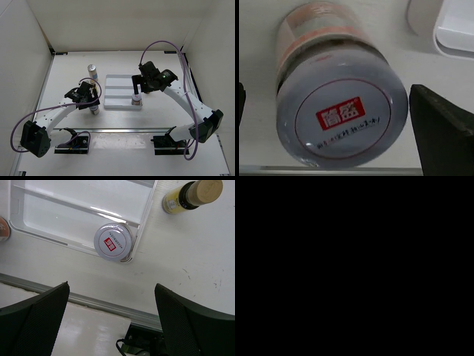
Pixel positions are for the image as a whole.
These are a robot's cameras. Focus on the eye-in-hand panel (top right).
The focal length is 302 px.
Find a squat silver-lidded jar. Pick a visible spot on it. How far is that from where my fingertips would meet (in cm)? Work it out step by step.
Where the fingertips would meet: pixel (324, 90), depth ≈ 14.9 cm
Squat silver-lidded jar: pixel (342, 107), depth ≈ 12.6 cm
Ahead = object depth - fingertip depth = 12.6 - 14.9 = -2.3 cm
Right of the fingertips ≈ 0.8 cm
Down from the fingertips ≈ 0.5 cm
Total distance = √(ahead² + right² + down²) = √((-2.3)² + 0.8² + 0.5²) = 2.5 cm
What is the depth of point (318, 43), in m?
0.133
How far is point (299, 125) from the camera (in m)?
0.126
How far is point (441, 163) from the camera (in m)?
0.104
